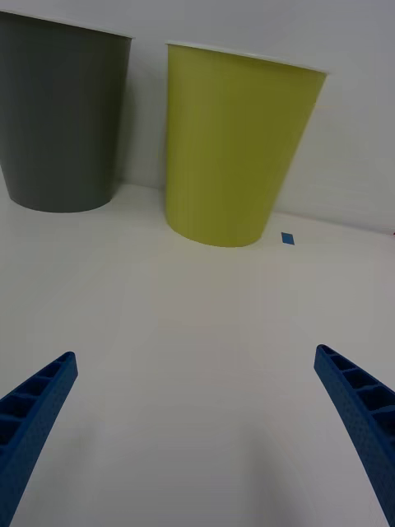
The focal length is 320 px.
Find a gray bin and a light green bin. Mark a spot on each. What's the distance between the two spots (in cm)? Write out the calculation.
Gray bin: at (62, 116), depth ≈ 39.2 cm
Light green bin: at (234, 144), depth ≈ 37.5 cm
Difference across the image ≈ 21.3 cm
Depth difference = 39.2 - 37.5 = 1.7 cm
Straight-line distance = sqrt(difference across the image^2 + depth difference^2) = sqrt(21.3^2 + 1.7^2) = 21.4 cm
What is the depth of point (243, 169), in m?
0.394
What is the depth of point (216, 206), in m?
0.422
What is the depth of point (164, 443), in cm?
21.6
